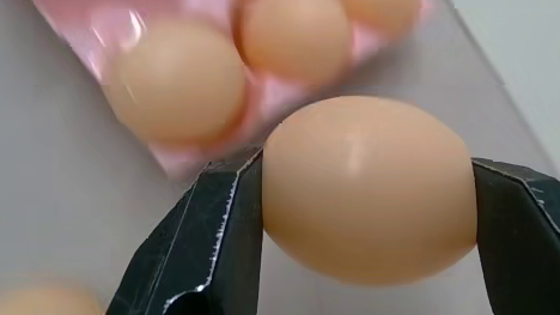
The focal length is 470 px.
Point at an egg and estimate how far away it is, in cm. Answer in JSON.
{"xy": [369, 187], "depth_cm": 8.9}
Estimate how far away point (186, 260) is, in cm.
6.3
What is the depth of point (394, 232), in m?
0.090
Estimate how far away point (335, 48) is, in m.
0.168
